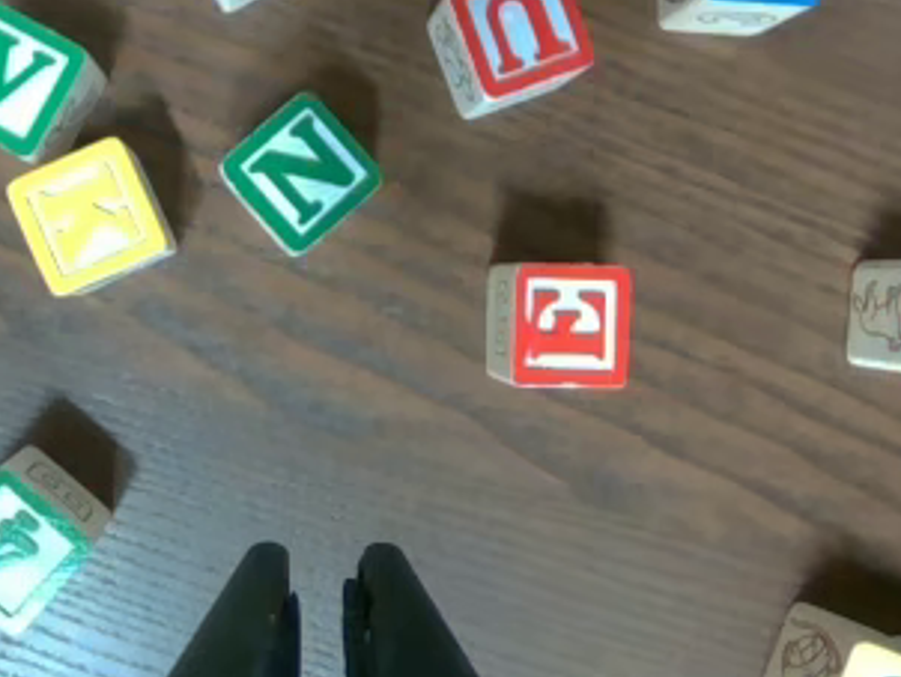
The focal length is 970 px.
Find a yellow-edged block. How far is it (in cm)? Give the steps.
Pixel: (90, 222)
Endpoints: (31, 243), (151, 191)
Size in pixels = sqrt((151 - 31)**2 + (243 - 191)**2) = 131 px
True size ~ 3.1 cm
Depth = focal length * true size / size in pixels = 970 * 3.1 / 131 = 23.0 cm
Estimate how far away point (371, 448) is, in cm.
26.5
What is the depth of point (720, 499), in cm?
26.9
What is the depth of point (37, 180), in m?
0.231
